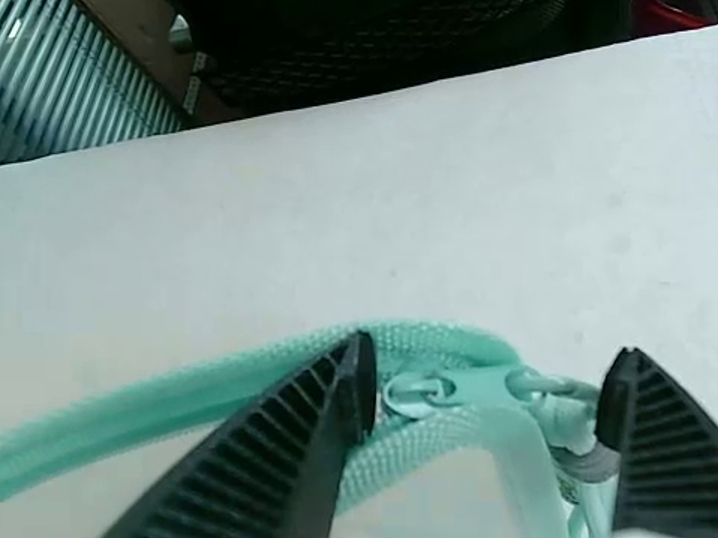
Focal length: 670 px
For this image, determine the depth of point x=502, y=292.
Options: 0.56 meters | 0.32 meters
0.32 meters
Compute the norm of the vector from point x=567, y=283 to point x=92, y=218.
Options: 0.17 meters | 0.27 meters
0.27 meters
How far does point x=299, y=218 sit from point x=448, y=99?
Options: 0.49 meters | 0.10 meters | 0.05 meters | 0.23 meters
0.10 meters
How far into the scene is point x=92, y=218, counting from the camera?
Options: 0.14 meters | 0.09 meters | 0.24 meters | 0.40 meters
0.40 meters
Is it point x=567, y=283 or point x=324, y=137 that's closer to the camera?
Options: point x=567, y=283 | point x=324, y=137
point x=567, y=283
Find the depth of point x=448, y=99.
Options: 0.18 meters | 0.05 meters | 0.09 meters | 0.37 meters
0.37 meters
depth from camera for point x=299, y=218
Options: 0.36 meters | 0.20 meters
0.36 meters
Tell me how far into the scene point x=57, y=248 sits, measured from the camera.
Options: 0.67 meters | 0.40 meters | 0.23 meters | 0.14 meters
0.40 meters
